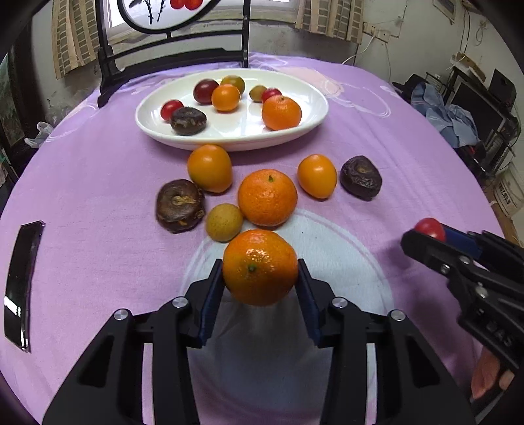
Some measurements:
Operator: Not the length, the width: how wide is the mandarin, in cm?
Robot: approx. 4.1 centimetres
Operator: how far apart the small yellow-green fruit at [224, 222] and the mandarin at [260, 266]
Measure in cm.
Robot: approx. 4.8 centimetres
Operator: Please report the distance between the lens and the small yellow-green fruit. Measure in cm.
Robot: approx. 13.5 centimetres
